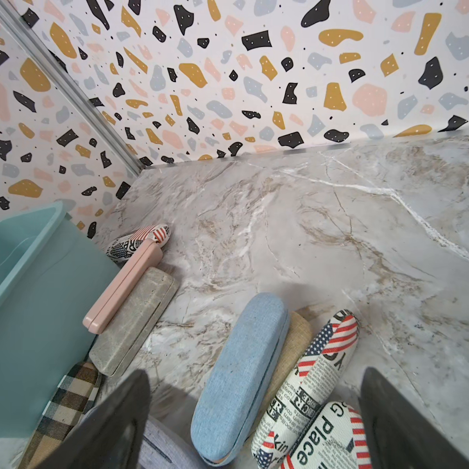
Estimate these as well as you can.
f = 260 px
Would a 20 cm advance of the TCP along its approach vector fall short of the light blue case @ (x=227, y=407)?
no
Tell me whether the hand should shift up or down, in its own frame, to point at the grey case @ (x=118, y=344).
down
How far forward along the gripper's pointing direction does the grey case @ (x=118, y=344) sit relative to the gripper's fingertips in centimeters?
21.8
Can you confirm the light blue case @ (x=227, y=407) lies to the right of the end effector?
no
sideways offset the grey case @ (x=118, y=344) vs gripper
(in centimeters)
20.6 left
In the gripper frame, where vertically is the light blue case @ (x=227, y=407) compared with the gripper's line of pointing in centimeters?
16.3 down
